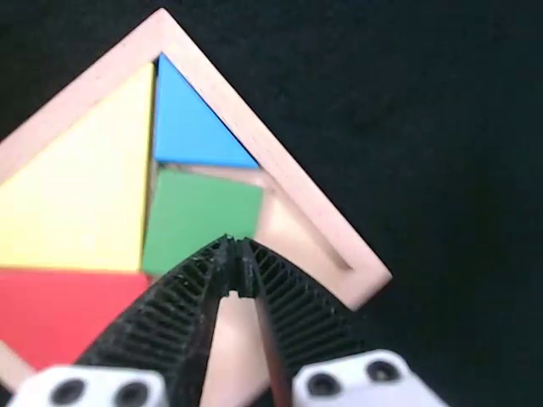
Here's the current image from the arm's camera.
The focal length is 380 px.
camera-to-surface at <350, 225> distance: 142 mm
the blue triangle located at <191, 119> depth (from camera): 131 mm
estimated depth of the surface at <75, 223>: 128 mm
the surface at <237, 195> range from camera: 134 mm
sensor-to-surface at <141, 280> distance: 131 mm
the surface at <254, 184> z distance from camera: 136 mm
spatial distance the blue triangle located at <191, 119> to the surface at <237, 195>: 30 mm
